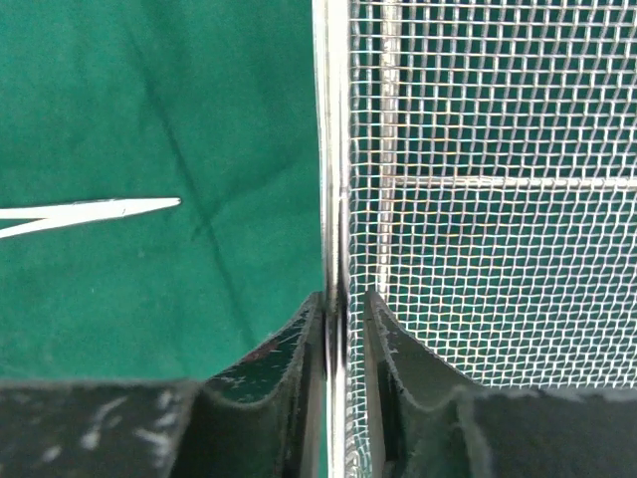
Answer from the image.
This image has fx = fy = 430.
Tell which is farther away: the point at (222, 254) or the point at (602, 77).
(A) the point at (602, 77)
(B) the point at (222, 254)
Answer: B
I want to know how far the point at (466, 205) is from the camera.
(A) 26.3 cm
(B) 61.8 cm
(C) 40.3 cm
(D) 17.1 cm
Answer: D
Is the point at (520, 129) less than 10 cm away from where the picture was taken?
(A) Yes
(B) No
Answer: B
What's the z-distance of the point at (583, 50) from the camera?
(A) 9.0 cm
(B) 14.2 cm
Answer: B
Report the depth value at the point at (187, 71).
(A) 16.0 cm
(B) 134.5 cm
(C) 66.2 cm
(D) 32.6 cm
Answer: A
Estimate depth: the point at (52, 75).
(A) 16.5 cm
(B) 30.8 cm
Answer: A
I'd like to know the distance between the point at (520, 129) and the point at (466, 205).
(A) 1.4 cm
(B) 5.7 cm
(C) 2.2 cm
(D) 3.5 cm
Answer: D
